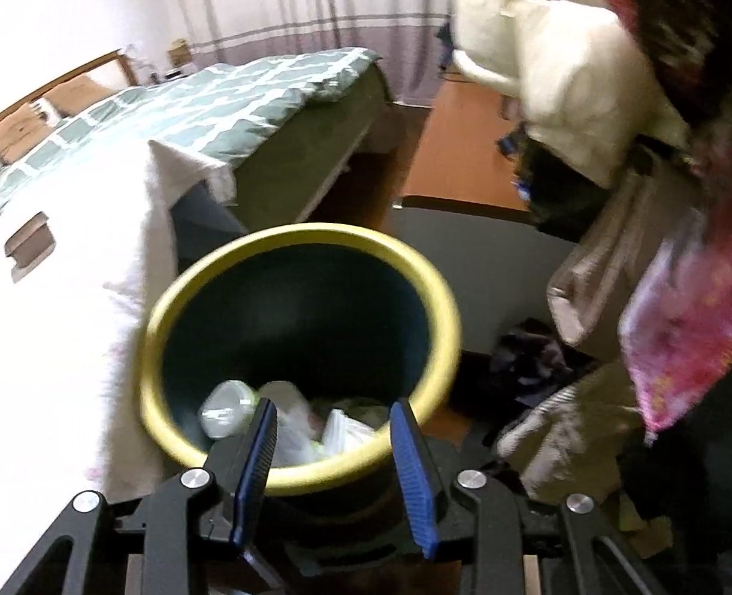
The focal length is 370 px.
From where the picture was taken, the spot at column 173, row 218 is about 0.5m away.
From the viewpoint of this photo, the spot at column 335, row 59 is 1.5m away.
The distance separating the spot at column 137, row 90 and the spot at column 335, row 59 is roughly 1.6m.
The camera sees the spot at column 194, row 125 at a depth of 1.0m.
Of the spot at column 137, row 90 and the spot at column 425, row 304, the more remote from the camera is the spot at column 137, row 90.
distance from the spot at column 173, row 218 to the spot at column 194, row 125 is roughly 0.7m
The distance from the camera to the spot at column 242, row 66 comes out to 1.8m.
